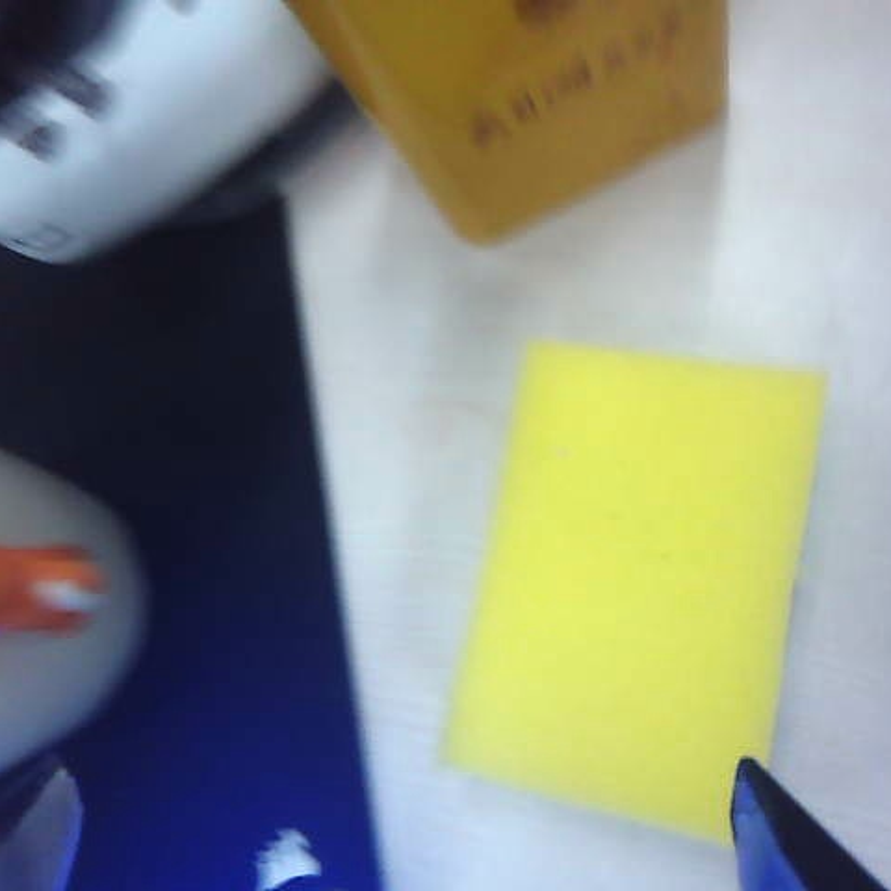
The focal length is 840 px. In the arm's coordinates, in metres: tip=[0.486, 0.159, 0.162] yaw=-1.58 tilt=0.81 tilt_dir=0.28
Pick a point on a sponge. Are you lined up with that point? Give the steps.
Sponge: pixel (622, 669)
Where the gripper would land if lowered straight down: (560, 709)
Gap right in the image ≈ 0.014 m
Gap up in the image ≈ 0.008 m
Image right, in the arm's axes = (cos(yaw), sin(yaw)) = (cos(-1.58), sin(-1.58)) = (-0.009, -1.000)
Image up, in the arm's axes = (-sin(yaw), cos(yaw)) = (1.000, -0.009)
Move = gap right × image right + gap up × image up = 0.014 × (-0.009, -1.000) + 0.008 × (1.000, -0.009) = (0.008, -0.014) m
New position = tip + move = (0.486, 0.159) + (0.008, -0.014) = (0.494, 0.145) m
Length of the move = √(0.008² + (-0.014)²) = 0.016 m
Lined up (within 0.02 m)? 0.016 < 0.02, so yes
